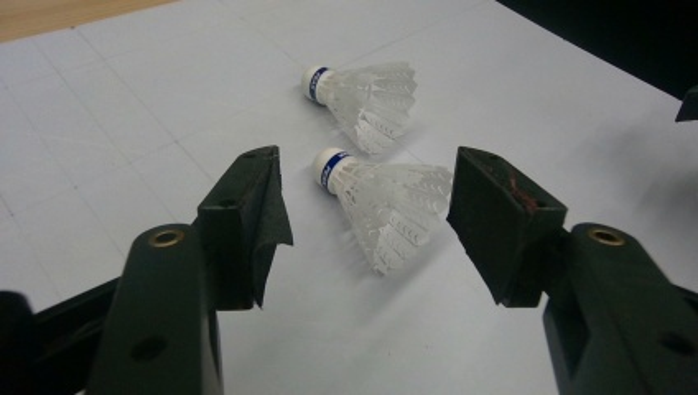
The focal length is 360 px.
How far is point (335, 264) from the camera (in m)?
0.20
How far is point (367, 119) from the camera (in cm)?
22.5
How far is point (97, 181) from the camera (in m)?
0.20
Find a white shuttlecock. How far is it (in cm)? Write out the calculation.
Location: (364, 94)
Endpoints: (357, 70), (363, 150)
Size in the image = sqrt((363 - 357)^2 + (150 - 70)^2) = 80 px
Physical size ≈ 5.0 cm
Distance = focal length * physical size / size in the image = 360 * 5.0 / 80 = 22.5 cm
